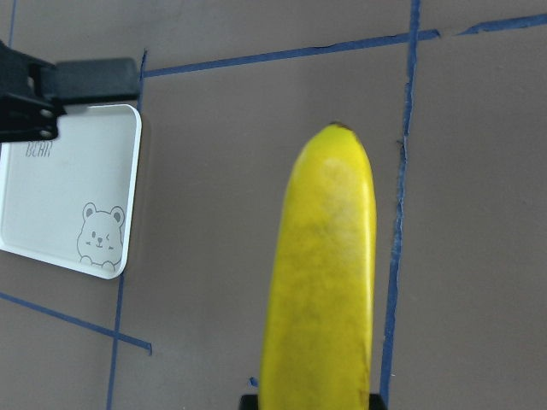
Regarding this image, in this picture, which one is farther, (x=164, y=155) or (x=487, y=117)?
(x=164, y=155)

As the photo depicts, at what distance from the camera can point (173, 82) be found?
0.572m

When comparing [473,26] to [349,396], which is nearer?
[349,396]

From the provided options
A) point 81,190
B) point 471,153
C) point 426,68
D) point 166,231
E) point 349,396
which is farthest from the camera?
point 81,190

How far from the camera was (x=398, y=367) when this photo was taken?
39.4cm

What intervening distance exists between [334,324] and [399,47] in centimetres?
37.6

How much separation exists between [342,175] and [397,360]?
0.327 m

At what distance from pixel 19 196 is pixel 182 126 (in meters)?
0.414

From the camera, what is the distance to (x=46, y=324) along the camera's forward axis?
682mm

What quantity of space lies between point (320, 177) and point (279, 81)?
1.244 ft

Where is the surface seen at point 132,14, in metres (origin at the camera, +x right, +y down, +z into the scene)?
(-0.226, -0.302, 0.627)

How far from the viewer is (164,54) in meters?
0.585

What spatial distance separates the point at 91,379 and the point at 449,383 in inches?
20.57

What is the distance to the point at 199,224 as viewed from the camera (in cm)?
53.2

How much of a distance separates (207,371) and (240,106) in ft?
1.134

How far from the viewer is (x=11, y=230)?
0.753 m

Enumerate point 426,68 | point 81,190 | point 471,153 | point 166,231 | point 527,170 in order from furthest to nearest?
point 81,190 > point 166,231 > point 426,68 > point 471,153 > point 527,170

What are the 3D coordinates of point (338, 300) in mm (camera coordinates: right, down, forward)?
(19, 29, 120)

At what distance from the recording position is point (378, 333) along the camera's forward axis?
407mm

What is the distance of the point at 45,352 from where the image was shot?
2.224 feet

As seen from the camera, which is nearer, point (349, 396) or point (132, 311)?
point (349, 396)

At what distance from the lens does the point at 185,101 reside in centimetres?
56.0

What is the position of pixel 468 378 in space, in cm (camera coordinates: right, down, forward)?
(17.9, 16.2, 36.3)
